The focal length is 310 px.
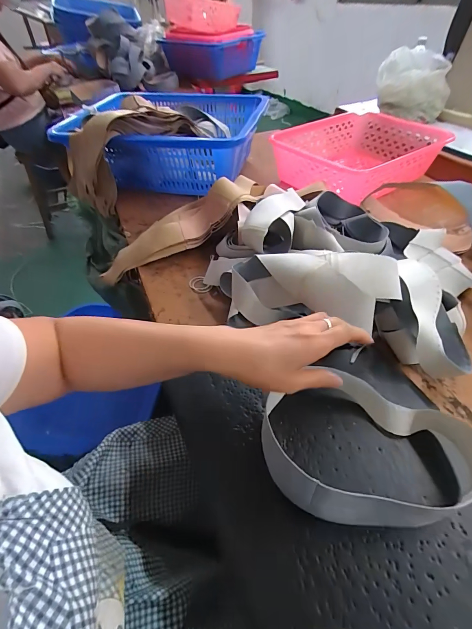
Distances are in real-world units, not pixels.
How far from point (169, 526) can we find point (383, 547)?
0.282 m

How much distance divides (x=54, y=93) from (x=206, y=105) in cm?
97.1

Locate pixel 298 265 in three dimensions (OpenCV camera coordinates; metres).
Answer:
(0.089, -0.070, 0.444)

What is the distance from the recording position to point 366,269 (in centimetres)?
42.4

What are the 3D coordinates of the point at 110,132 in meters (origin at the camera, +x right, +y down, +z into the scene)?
(-0.288, -0.416, 0.709)

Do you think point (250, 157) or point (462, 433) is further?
point (250, 157)

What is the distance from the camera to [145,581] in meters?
0.360

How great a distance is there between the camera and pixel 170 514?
449 millimetres

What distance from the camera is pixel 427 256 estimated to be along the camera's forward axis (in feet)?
1.864

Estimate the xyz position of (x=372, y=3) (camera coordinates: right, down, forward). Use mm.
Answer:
(883, -2018, 2016)

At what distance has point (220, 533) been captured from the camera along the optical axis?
436 mm

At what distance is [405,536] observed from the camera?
313mm

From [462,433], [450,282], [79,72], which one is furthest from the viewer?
[79,72]

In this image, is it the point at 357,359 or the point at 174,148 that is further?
the point at 174,148

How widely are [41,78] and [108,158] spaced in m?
1.019

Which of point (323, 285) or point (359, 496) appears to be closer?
point (359, 496)

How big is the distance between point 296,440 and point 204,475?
0.564ft

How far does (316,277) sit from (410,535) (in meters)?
0.302

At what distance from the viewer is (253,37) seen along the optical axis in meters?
1.445

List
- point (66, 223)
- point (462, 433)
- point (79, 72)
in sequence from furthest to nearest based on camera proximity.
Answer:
point (66, 223)
point (79, 72)
point (462, 433)

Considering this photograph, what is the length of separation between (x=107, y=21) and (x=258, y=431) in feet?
6.504

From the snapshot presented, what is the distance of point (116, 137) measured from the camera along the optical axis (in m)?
0.716

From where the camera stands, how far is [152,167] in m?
0.786
